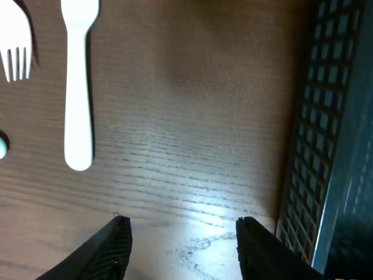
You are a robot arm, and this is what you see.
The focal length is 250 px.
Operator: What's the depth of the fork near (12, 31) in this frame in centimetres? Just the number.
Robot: 17.3
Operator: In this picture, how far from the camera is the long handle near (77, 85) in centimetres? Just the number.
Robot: 18.3
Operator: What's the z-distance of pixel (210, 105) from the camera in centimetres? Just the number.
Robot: 19.1
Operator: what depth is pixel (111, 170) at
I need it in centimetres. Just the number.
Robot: 20.8
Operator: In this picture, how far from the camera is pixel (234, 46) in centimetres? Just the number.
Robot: 17.8
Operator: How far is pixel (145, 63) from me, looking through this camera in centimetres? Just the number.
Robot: 18.3
